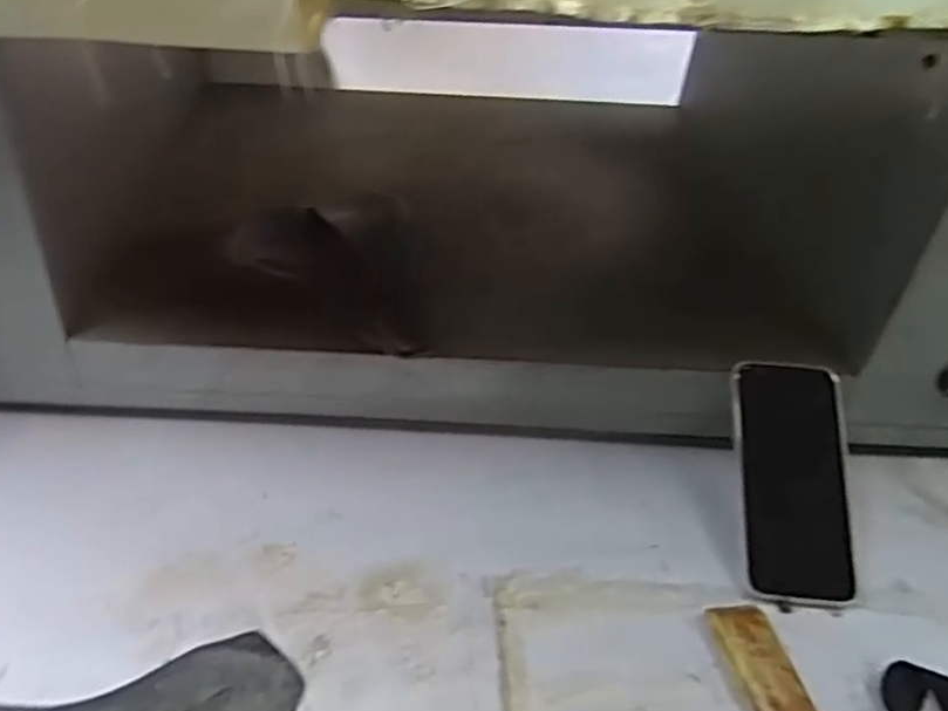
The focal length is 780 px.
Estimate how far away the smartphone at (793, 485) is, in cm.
56.4
